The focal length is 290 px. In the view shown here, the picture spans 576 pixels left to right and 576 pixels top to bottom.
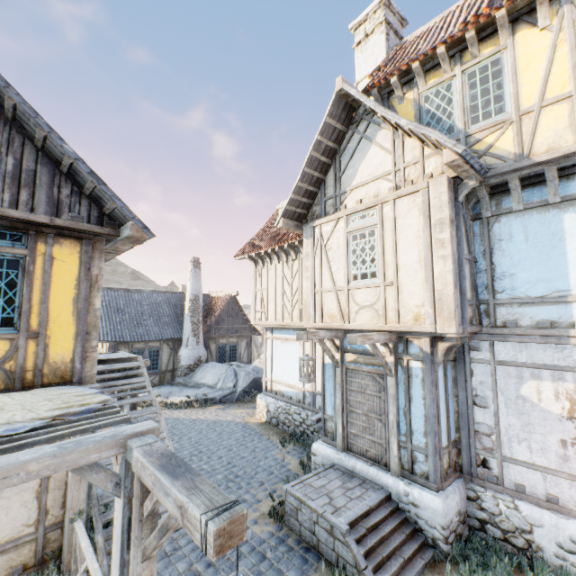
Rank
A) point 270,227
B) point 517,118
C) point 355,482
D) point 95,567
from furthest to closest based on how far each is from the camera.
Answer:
point 270,227, point 355,482, point 517,118, point 95,567

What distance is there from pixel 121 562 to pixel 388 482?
497 centimetres

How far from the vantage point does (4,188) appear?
4.67 meters

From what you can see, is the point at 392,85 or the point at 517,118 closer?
the point at 517,118

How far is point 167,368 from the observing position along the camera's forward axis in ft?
57.6

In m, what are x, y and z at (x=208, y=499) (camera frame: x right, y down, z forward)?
(-0.56, 1.50, 2.04)

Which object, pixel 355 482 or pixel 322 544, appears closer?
pixel 322 544

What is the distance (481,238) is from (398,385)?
3562 millimetres

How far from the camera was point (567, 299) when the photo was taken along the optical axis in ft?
16.5

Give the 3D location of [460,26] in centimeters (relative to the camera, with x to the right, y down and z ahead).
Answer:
(339, -514, 566)

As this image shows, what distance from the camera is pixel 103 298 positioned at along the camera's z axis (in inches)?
660

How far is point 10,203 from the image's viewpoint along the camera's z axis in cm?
471

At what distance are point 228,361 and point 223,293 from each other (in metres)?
4.74

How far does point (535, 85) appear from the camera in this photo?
16.9 ft

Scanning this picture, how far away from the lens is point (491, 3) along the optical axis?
222 inches

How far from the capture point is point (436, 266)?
18.3 ft

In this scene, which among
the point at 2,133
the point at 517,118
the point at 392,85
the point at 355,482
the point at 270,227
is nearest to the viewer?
the point at 2,133

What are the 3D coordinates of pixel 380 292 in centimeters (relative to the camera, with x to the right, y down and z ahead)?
(207, 9, 648)

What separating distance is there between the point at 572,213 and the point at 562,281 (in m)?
1.20

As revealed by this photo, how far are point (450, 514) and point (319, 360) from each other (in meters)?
5.47

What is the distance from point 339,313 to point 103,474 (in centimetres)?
552

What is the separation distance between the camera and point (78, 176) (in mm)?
5168

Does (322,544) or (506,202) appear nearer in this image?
(322,544)
